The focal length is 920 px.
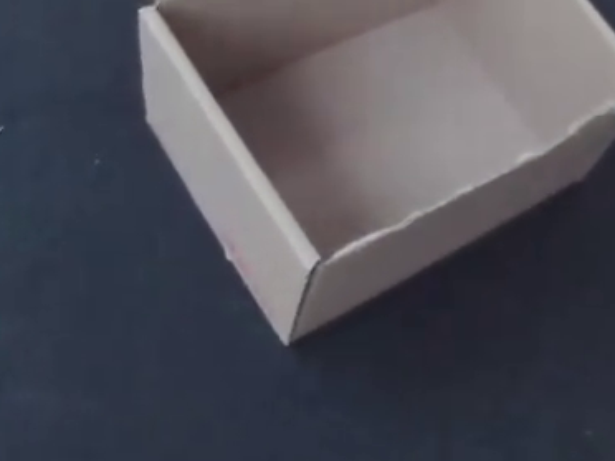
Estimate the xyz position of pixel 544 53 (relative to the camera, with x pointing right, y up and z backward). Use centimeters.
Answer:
(11.0, 8.2, -40.5)

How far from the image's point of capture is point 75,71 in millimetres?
431

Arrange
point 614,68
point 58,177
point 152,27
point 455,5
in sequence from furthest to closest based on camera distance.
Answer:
1. point 455,5
2. point 58,177
3. point 614,68
4. point 152,27

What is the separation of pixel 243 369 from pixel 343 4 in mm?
173

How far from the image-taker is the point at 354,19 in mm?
435

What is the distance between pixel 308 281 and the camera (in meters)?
0.313

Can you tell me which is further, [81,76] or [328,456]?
[81,76]

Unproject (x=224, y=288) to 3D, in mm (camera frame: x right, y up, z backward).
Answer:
(-36, -25, -394)

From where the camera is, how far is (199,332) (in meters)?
0.384

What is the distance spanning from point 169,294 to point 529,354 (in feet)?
0.531

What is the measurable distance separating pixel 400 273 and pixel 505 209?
55 millimetres

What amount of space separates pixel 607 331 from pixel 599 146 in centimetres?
8.7

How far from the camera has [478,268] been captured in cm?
41.2

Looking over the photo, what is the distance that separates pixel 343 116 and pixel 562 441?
7.23 inches

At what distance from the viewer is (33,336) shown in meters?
0.374

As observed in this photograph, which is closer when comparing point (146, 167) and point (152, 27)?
point (152, 27)

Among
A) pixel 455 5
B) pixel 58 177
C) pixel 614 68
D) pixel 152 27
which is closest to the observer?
pixel 152 27

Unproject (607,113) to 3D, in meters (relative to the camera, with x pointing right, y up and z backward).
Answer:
(0.121, 0.047, -0.348)

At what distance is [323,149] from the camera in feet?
1.388

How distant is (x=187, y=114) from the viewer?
1.142 ft

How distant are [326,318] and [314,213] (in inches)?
2.07

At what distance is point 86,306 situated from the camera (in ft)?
1.256

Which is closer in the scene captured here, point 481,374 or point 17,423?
point 17,423
